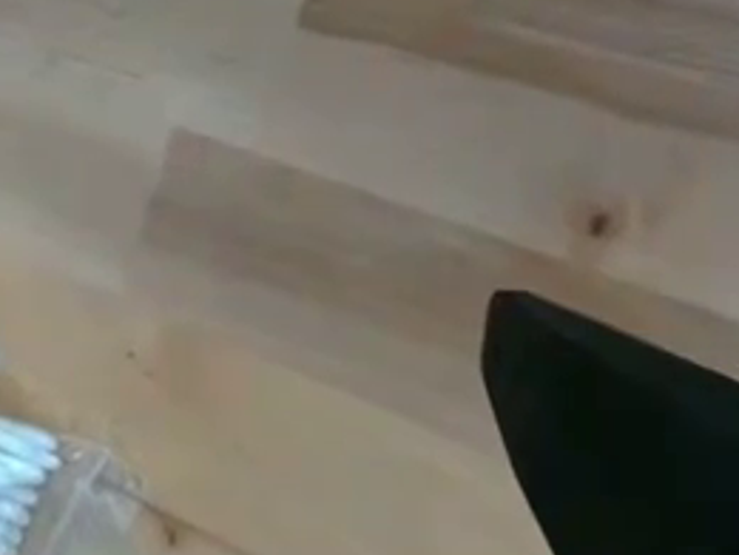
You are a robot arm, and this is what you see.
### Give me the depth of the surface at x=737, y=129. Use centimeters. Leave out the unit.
19.9

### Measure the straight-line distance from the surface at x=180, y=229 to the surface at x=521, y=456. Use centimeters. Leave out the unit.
12.8

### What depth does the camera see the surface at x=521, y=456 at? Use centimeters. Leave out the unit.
10.7

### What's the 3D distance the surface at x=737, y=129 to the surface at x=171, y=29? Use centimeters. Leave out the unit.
12.0

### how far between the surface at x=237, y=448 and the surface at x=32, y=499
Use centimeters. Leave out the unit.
5.3

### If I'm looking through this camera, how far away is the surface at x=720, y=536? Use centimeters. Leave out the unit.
7.9

